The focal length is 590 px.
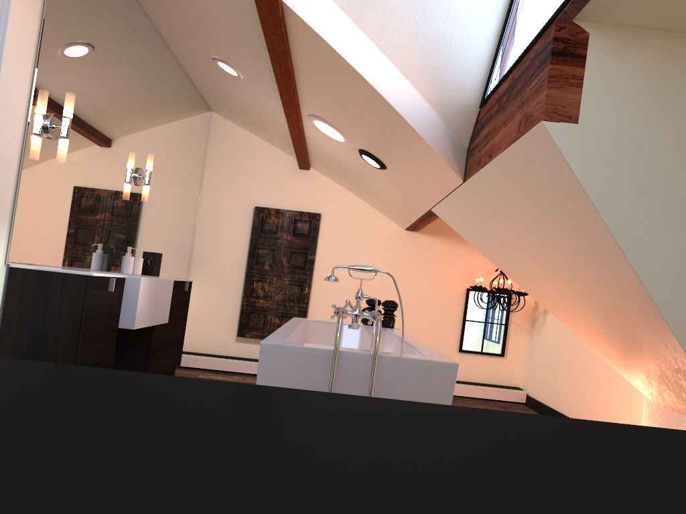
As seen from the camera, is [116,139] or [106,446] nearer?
[106,446]

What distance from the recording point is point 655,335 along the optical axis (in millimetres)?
2172

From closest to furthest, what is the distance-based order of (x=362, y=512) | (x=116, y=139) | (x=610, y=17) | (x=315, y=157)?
1. (x=362, y=512)
2. (x=610, y=17)
3. (x=116, y=139)
4. (x=315, y=157)

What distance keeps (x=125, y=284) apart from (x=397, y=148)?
5.60 feet

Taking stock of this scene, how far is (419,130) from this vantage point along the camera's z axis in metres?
3.03

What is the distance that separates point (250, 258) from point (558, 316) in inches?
134

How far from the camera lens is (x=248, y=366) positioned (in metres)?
5.56

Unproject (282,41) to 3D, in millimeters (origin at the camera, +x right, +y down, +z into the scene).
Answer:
(-290, -1148, 2841)

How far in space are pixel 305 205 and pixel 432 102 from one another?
2.91 meters

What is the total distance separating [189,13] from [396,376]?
7.89 feet

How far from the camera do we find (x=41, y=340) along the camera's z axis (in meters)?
2.57

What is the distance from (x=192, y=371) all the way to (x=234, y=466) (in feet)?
17.4

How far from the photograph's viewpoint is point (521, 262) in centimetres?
311

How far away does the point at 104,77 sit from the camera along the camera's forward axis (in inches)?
130

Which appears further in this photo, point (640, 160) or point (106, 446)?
point (640, 160)

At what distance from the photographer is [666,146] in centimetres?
206

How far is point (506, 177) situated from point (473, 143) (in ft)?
1.93

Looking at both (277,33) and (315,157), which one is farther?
(315,157)

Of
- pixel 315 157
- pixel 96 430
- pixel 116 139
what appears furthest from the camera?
pixel 315 157

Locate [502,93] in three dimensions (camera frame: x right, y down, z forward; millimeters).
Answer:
(723, -849, 2686)

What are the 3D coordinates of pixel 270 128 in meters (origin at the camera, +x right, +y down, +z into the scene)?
(-0.62, -1.32, 5.14)

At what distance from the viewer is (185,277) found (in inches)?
224

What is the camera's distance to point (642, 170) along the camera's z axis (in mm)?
2053
